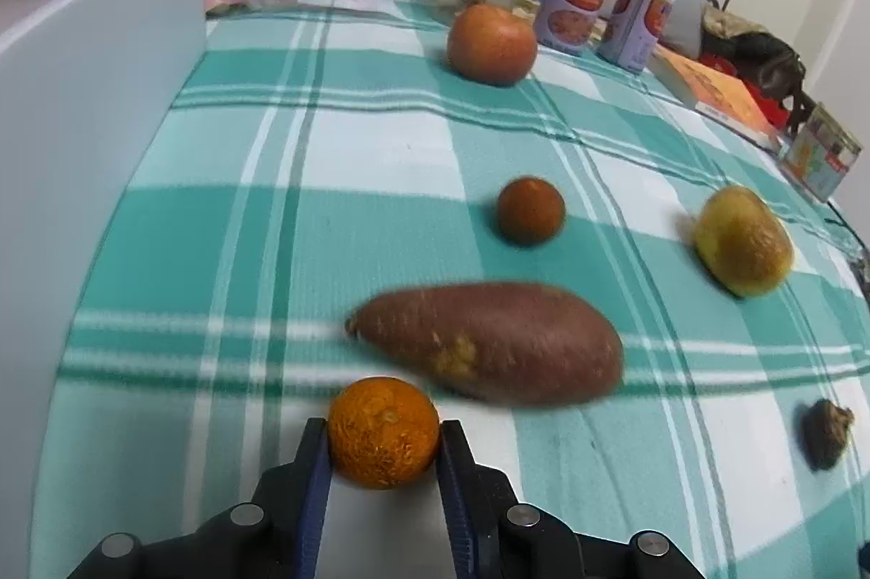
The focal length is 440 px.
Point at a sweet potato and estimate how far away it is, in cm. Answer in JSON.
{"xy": [493, 342], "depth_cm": 12.0}
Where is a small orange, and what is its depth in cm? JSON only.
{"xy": [384, 425], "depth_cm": 10.5}
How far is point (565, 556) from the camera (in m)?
0.063
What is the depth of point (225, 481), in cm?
11.6
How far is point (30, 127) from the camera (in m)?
0.091
